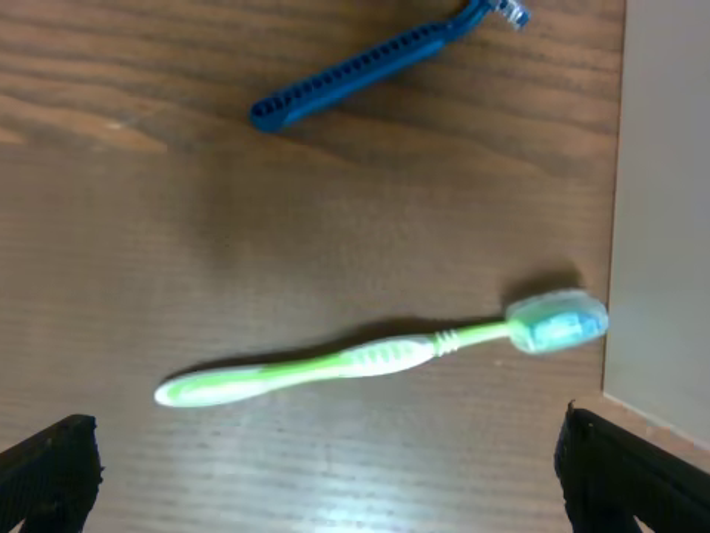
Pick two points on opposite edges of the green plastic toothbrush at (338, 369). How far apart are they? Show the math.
Actual span ≈ 18.5 cm
Edges: (171, 407), (605, 310)
Apparent span = √((605 − 171)² + (407 − 310)²) = 445 px
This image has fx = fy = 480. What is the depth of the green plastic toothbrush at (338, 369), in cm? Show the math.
Distance from the camera = focal length × actual span ÷ apparent span = 480 × 18.5 ÷ 445 = 20.0 cm
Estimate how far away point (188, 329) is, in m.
0.21
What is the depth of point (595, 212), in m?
0.21
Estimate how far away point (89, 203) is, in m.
0.21
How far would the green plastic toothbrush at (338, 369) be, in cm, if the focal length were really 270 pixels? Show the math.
Distance from the camera = focal length × actual span ÷ apparent span = 270 × 18.5 ÷ 445 = 11.2 cm
